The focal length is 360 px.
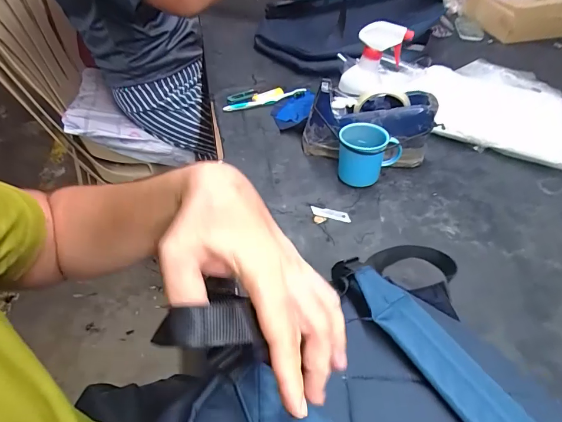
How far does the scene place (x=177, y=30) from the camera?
33.79 inches

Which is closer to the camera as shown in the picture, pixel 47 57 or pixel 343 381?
pixel 343 381

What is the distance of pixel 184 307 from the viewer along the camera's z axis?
0.241 m

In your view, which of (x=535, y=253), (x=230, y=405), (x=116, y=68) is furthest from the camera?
(x=116, y=68)

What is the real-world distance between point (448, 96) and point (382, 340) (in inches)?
21.61

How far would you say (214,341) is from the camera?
0.232 metres

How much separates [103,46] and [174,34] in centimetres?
16.3

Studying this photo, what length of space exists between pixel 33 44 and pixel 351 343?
116.7 centimetres

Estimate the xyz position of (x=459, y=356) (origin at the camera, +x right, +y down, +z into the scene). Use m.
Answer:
(0.169, 0.137, 0.344)

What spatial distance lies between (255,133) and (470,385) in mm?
542

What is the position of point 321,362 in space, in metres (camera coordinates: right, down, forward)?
(0.028, 0.105, 0.251)

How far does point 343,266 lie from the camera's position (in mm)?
394

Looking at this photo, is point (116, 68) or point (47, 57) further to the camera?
point (47, 57)

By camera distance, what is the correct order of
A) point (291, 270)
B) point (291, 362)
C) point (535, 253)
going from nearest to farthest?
point (291, 362) → point (291, 270) → point (535, 253)

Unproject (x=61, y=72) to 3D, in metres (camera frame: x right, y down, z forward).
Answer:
(-0.663, -0.417, 1.097)

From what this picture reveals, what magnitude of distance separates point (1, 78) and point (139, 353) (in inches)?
35.50

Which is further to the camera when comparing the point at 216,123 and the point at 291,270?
the point at 216,123

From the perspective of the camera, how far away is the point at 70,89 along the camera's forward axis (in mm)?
1102

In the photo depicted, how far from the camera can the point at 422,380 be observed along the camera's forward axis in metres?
0.338

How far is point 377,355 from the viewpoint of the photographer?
352 millimetres

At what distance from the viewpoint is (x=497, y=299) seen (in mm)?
471

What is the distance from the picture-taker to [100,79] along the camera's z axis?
1058 millimetres

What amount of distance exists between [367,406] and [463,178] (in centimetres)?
44.0
